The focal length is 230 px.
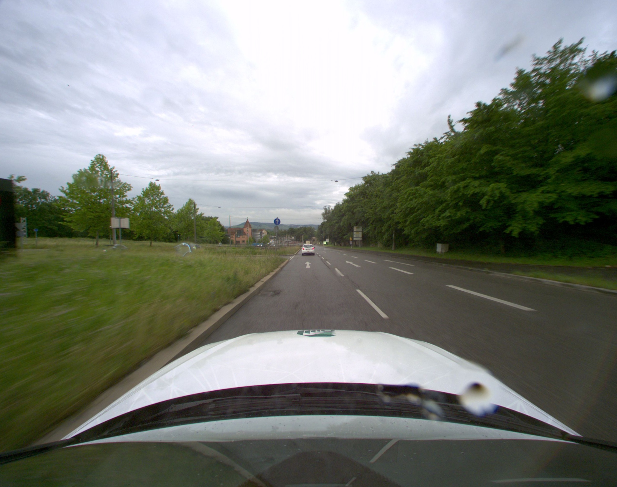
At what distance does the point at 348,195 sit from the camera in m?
58.6

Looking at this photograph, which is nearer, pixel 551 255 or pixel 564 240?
pixel 551 255

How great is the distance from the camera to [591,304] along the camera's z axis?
537 cm

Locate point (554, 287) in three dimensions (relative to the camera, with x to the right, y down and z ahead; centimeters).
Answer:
(762, 142, 728)

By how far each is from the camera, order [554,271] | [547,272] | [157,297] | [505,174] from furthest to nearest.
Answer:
[505,174] > [554,271] > [547,272] > [157,297]

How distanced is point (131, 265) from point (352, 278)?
27.0ft

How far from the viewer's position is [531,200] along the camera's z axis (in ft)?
37.4

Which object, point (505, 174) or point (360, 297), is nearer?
point (360, 297)

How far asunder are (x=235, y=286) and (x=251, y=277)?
159 centimetres

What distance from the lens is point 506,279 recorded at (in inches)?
348

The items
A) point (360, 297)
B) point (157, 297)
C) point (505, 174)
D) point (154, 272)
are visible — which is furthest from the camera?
point (505, 174)

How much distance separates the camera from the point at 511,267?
1091 centimetres

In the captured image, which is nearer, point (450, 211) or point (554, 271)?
point (554, 271)

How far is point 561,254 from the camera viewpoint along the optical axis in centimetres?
1298

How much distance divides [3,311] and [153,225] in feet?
170

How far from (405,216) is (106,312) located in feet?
86.0

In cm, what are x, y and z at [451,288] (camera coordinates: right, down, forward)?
(447, 146, 745)

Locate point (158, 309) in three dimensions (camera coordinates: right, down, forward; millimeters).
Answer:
(-2556, 1092, 3819)

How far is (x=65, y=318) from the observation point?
120 inches

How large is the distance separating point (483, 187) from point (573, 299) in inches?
362

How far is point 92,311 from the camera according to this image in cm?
343

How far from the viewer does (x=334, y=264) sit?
635 inches

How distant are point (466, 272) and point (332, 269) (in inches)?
260
